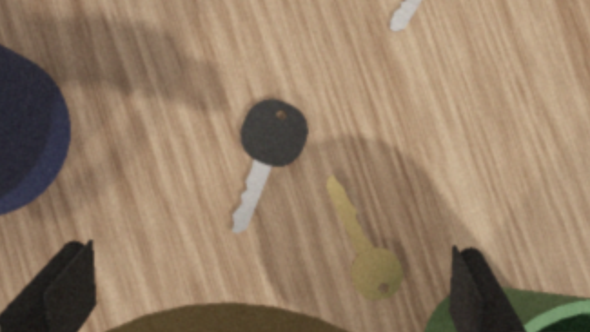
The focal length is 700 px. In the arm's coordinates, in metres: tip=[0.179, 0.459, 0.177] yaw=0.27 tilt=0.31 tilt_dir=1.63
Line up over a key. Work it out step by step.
Key: at (267, 149)
Going straight down, the gripper lands at: (272, 237)
Error right in the picture ≈ -0.002 m
Error up in the picture ≈ 0.034 m
Picture right, in the arm's axes = (cos(yaw), sin(yaw)) = (cos(0.27), sin(0.27)) = (0.964, 0.267)
Picture up, in the arm's axes = (-sin(yaw), cos(yaw)) = (-0.267, 0.964)
Move = error right × picture right + error up × picture up = -0.002 × (0.964, 0.267) + 0.034 × (-0.267, 0.964) = (-0.011, 0.032) m
New position = tip + move = (0.179, 0.459) + (-0.011, 0.032) = (0.168, 0.491) m
Distance to move = √((-0.011)² + 0.032²) = 0.034 m
Lined up to begin with (within 0.02 m)? 0.034 ≥ 0.02, so no
